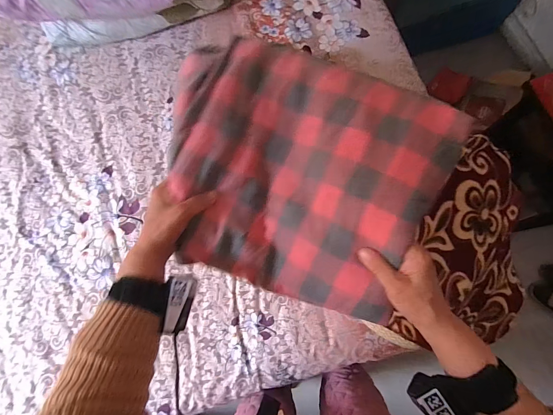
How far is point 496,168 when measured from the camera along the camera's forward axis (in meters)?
0.604

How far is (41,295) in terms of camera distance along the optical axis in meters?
0.743

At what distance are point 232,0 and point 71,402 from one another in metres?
1.044

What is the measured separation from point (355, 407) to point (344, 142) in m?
0.534

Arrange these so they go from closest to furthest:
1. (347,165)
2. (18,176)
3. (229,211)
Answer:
(347,165) < (229,211) < (18,176)

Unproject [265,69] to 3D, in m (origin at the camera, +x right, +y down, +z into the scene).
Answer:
(-0.015, -0.201, 0.429)

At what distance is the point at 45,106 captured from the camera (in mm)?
884

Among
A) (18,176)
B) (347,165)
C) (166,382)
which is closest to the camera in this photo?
(347,165)

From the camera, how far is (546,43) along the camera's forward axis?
135.8 cm

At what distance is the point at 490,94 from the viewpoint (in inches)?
55.24

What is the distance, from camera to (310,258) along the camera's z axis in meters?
0.372

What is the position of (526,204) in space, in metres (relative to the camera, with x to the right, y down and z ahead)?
(1.039, -0.013, 1.198)

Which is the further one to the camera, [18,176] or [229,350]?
[18,176]

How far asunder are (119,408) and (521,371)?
5.873 feet

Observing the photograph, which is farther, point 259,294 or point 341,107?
point 259,294

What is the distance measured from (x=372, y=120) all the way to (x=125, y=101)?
2.496 ft

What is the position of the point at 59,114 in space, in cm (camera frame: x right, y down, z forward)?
(-64.3, -27.5, 87.6)

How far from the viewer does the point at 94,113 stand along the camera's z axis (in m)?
0.858

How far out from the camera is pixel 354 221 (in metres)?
0.342

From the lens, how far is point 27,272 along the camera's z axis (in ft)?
2.496

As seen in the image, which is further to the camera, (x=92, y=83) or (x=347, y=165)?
(x=92, y=83)

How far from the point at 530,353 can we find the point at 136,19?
2.034 meters

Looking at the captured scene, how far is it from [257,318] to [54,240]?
0.582m
